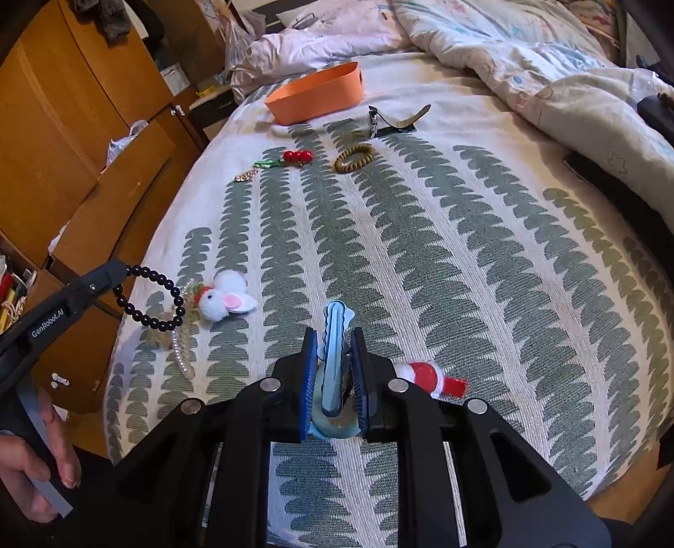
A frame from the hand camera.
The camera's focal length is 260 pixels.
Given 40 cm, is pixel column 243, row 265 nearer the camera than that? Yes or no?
Yes
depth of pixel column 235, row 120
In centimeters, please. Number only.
60.9
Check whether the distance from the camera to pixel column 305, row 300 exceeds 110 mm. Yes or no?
Yes
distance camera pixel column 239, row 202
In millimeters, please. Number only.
351
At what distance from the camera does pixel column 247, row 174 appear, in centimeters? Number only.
39.0
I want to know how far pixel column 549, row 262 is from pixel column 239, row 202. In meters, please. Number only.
0.379
